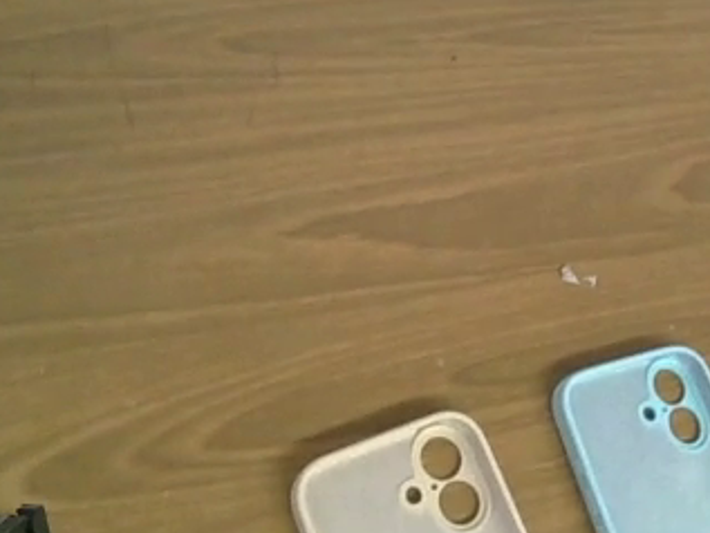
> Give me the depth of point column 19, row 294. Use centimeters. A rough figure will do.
32
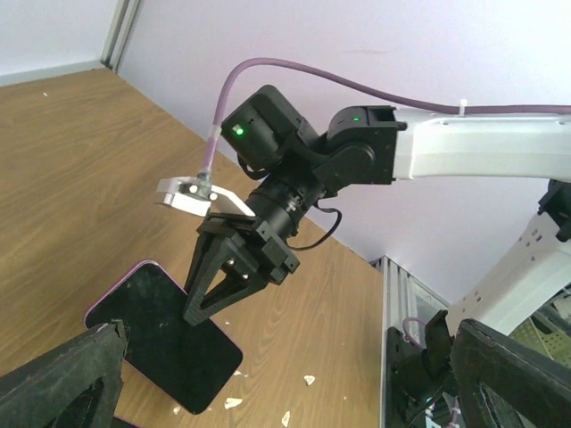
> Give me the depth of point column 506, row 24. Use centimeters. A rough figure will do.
54
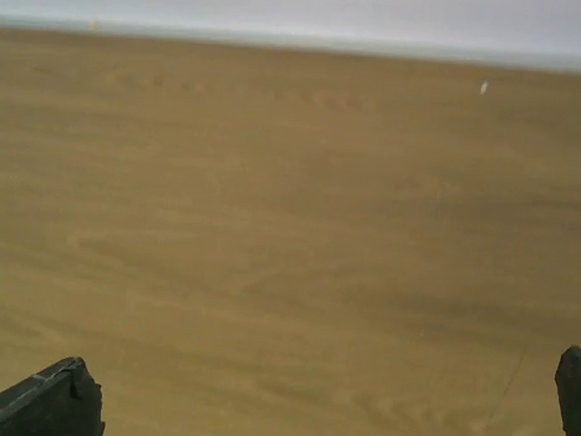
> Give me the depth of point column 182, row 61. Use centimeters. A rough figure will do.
46
